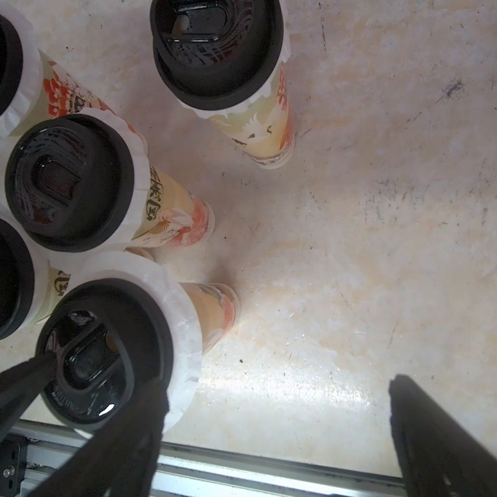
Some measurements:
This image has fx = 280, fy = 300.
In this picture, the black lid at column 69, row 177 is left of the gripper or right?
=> Left!
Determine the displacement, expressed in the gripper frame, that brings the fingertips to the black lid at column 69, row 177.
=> Left: 13.5 centimeters, up: 4.4 centimeters and forward: 11.6 centimeters
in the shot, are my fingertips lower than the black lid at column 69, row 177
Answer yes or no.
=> Yes
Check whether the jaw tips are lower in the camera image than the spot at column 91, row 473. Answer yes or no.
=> No
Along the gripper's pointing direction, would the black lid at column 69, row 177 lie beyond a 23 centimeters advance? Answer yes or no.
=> no
